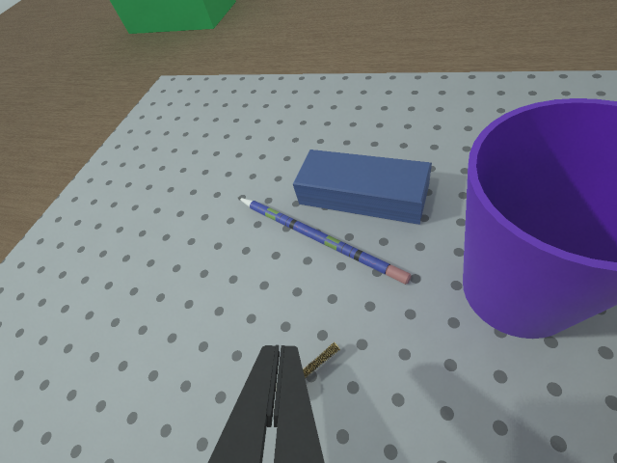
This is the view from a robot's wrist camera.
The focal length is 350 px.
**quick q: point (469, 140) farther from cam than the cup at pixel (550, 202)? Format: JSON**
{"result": true}

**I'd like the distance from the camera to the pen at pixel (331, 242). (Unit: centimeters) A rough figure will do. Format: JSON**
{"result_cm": 24}

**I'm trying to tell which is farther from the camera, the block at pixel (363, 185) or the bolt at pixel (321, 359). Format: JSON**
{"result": "block"}

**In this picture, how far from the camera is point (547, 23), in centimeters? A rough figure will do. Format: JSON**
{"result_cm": 179}

